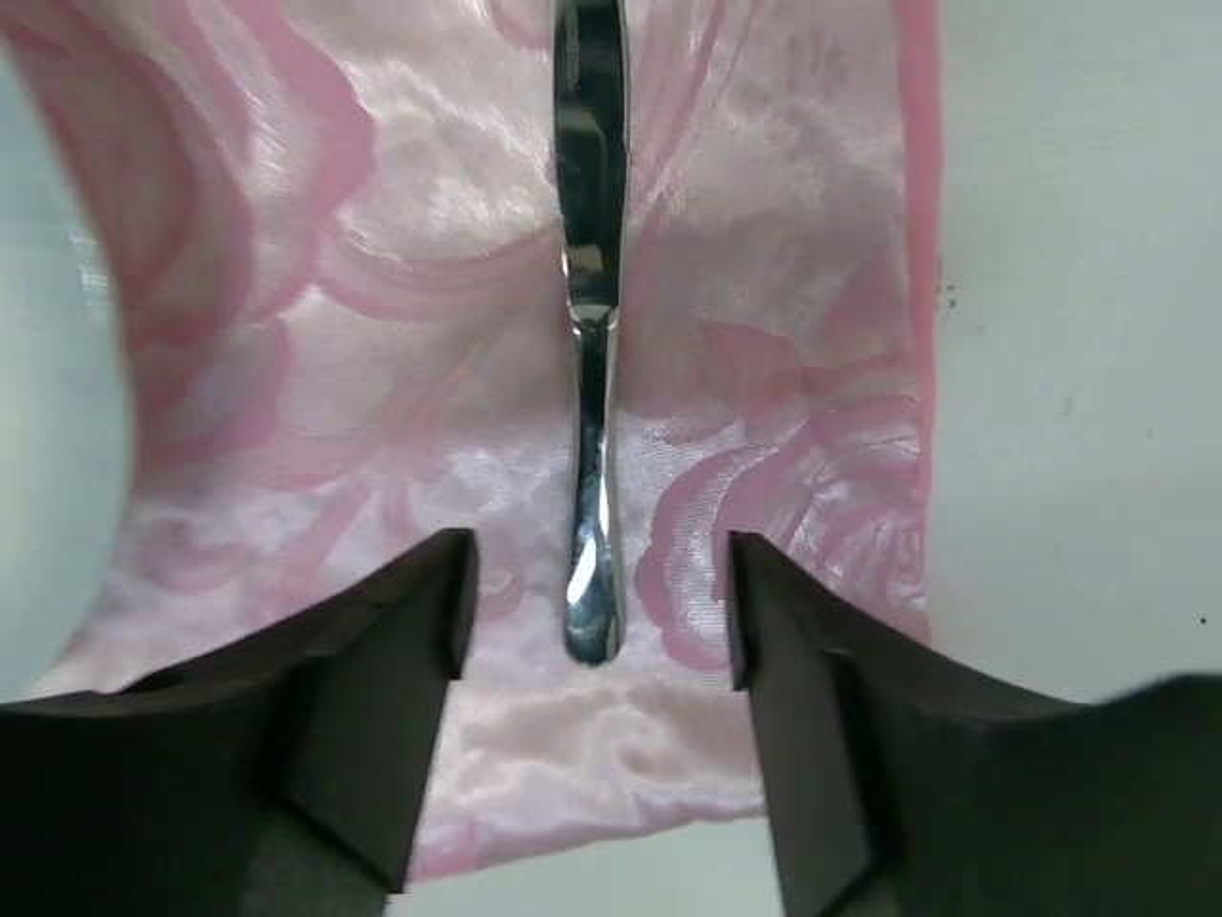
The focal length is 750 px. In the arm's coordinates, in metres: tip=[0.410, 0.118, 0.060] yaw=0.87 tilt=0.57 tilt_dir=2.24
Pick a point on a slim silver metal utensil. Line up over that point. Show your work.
Slim silver metal utensil: at (592, 56)
Where the gripper would land: (585, 480)
Gap right in the image: about 0.003 m
Gap up in the image: about 0.094 m
Image right, in the arm's axes = (cos(yaw), sin(yaw)) = (cos(0.87), sin(0.87)) = (0.645, 0.764)
Image up, in the arm's axes = (-sin(yaw), cos(yaw)) = (-0.764, 0.645)
Move = gap right * image right + gap up * image up = 0.003 * (0.645, 0.764) + 0.094 * (-0.764, 0.645) = (-0.070, 0.063) m
Goal = tip + move = (0.410, 0.118) + (-0.070, 0.063) = (0.340, 0.181) m
Distance to move = sqrt((-0.070)^2 + 0.063^2) = 0.094 m
Already lined up (within 0.02 m)? 0.094 >= 0.02, so no
